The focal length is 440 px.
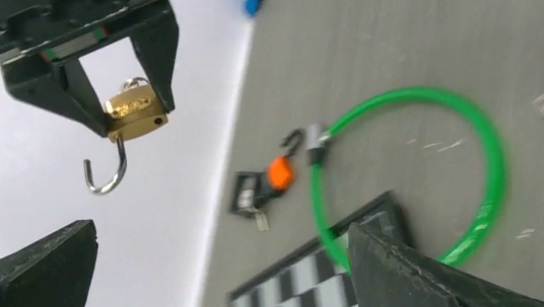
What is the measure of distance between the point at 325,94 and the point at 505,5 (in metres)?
0.230

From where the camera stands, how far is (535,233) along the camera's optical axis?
32.1 cm

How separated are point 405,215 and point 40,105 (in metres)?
0.328

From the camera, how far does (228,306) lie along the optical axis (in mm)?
603

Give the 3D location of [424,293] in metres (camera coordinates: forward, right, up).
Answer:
(0.091, 0.031, -0.029)

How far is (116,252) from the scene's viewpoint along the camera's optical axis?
2.309 ft

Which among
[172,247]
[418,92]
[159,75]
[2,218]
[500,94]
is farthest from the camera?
[172,247]

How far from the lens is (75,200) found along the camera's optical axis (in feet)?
2.219

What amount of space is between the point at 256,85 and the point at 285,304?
38.6cm

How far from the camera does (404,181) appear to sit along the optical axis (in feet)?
1.411

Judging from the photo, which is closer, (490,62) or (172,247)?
(490,62)

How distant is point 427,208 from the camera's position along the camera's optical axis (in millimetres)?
399

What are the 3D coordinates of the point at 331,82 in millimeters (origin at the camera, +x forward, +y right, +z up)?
(572, 73, 89)

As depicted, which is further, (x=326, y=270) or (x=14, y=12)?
(x=326, y=270)

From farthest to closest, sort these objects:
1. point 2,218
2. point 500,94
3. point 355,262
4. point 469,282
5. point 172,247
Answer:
point 172,247, point 2,218, point 500,94, point 355,262, point 469,282

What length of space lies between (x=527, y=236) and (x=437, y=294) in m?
0.282

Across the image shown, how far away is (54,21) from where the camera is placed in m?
0.179

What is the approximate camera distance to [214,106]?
0.810 m

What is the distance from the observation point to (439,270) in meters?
0.099

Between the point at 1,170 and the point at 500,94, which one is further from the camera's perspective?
the point at 1,170

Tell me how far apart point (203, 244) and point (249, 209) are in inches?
7.24

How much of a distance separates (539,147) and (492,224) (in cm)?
6.4

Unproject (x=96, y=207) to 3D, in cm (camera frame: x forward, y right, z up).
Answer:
(69.3, -28.8, -8.8)
